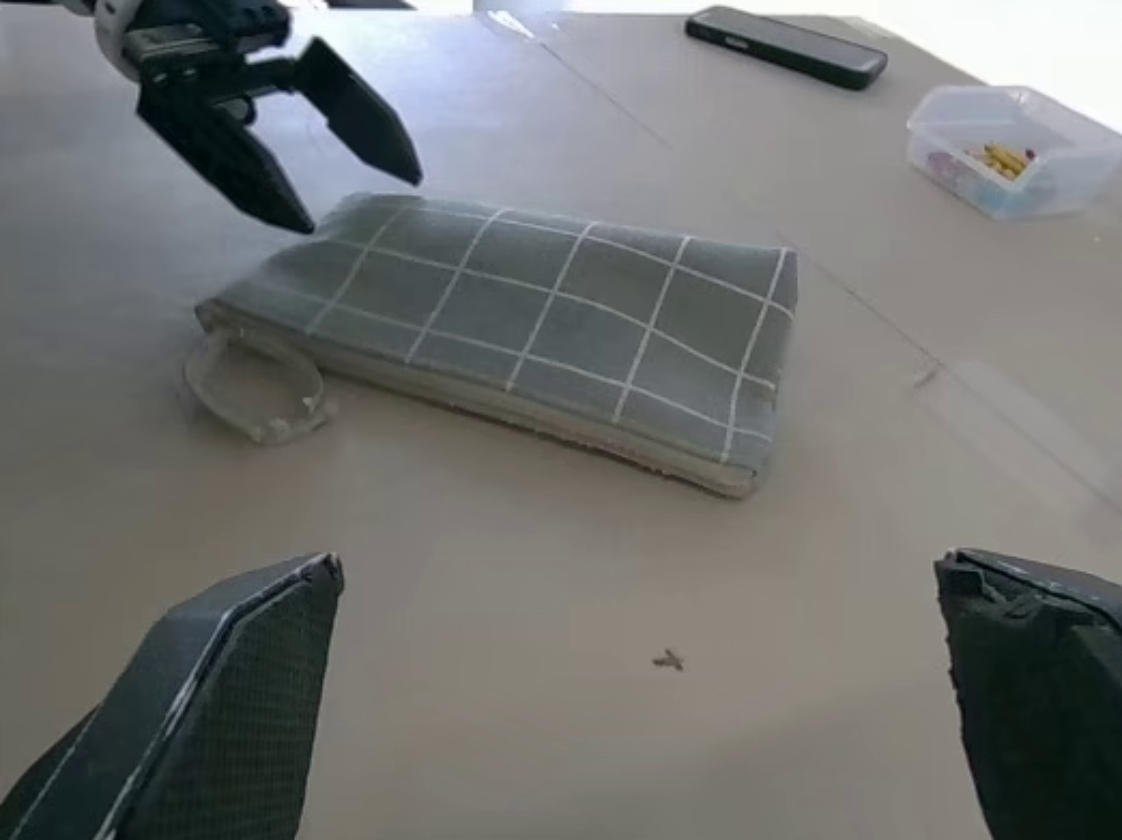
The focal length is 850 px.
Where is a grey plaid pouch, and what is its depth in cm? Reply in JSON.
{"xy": [620, 340], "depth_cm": 33.3}
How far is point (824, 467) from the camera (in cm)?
33.0
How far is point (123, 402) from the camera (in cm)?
30.6
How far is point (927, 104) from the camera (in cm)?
56.3
